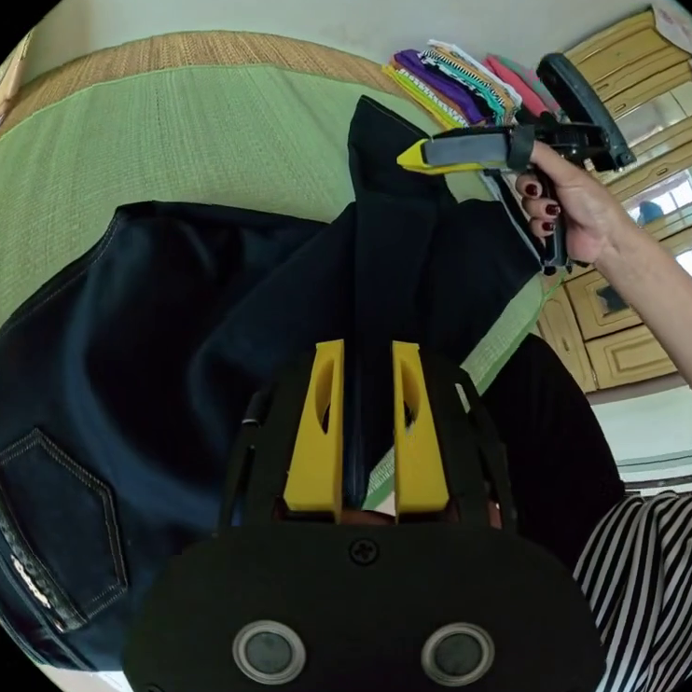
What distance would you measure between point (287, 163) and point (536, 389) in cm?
54.2

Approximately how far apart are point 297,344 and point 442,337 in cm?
19.6

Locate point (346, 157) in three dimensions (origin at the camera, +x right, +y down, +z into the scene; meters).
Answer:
(-0.004, -0.315, 0.374)

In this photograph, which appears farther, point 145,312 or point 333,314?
point 333,314

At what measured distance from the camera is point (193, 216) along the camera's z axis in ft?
0.705

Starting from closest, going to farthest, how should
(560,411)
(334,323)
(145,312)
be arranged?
(145,312), (334,323), (560,411)

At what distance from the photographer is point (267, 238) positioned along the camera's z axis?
252 mm

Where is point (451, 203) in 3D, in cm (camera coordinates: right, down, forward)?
(19.9, -27.6, 43.8)

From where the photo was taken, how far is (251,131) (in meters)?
0.307

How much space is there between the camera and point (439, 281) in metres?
0.355

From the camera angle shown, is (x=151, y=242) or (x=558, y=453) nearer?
(x=151, y=242)

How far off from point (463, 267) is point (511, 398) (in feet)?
0.780

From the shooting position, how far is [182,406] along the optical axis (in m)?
0.175

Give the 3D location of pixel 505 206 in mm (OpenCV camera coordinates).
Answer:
(450, -406, 604)

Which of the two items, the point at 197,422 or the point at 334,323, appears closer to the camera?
the point at 197,422

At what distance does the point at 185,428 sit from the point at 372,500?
17.3cm

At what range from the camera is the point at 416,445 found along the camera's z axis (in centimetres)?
7.5

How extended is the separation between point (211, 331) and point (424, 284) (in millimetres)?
264

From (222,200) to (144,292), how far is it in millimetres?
156

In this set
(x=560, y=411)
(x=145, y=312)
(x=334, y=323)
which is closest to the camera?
(x=145, y=312)

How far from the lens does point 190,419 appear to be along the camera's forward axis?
17.5 centimetres

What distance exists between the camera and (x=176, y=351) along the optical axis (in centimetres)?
18.5

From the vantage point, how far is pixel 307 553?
0.046 m
